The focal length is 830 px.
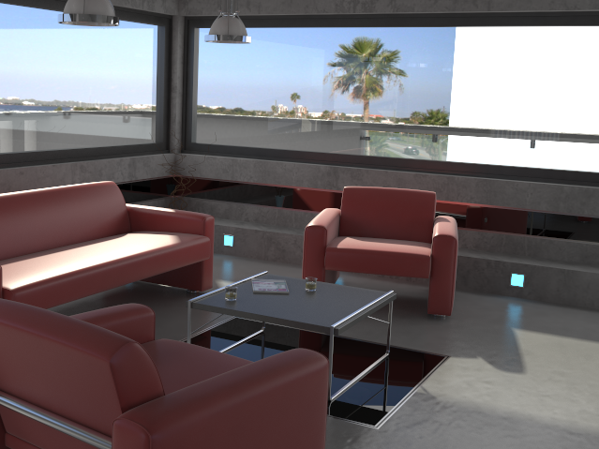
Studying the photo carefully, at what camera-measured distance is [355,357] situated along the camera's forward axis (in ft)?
18.0

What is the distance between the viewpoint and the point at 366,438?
166 inches

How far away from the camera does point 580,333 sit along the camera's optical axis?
250 inches

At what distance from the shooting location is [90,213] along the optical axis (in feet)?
21.5

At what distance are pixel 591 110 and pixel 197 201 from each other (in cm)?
408

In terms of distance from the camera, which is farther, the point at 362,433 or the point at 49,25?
the point at 49,25

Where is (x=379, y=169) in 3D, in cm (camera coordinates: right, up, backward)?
(78, 55, -827)

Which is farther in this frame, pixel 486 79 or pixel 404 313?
pixel 486 79

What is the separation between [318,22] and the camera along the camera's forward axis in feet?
27.5

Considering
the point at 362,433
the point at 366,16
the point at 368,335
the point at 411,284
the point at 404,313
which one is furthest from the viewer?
the point at 366,16

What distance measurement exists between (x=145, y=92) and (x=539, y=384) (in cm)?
530

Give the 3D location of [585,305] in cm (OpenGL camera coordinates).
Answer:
(238, -67, -715)

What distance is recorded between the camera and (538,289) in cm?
730

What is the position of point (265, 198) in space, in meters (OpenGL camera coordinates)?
(-0.36, 0.28, -8.72)

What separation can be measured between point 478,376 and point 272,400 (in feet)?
8.30

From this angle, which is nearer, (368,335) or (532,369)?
(532,369)

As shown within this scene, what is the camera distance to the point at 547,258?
7.61 m

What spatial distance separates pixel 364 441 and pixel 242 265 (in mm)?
4065

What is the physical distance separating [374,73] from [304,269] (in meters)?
2.56

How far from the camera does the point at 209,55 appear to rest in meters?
9.01

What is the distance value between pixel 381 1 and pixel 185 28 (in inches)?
89.9

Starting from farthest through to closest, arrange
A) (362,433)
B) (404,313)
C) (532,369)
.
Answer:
(404,313)
(532,369)
(362,433)

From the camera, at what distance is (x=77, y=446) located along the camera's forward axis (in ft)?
9.73
